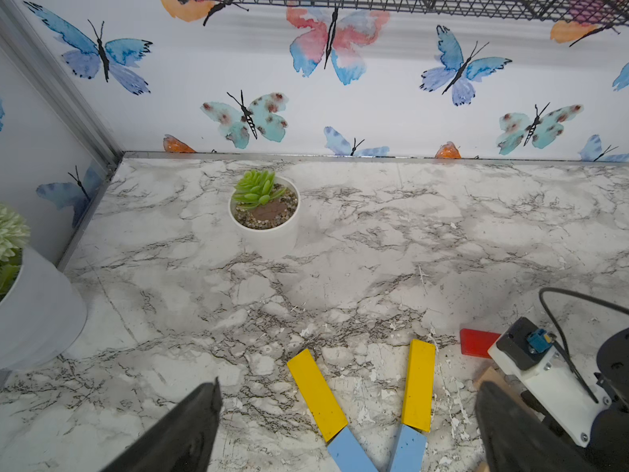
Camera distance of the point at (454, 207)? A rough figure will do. 46 cm
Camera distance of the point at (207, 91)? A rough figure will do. 47 cm
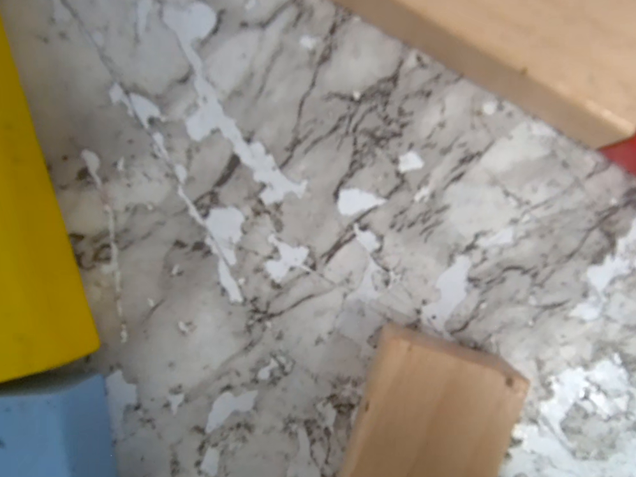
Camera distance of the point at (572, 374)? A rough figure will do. 9 cm
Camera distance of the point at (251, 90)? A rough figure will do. 10 cm
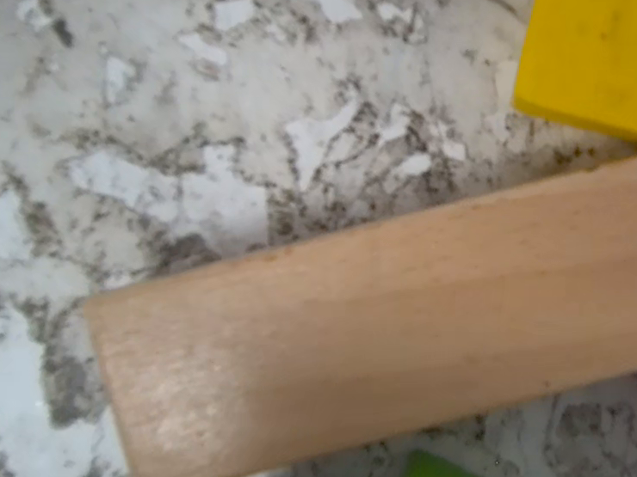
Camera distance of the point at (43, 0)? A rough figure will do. 11 cm
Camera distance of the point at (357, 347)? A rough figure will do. 9 cm
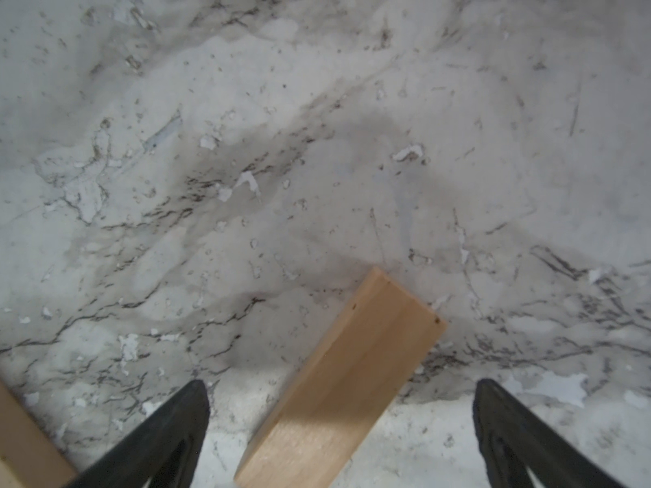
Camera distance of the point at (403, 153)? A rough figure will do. 10 cm
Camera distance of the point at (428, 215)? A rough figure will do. 10 cm
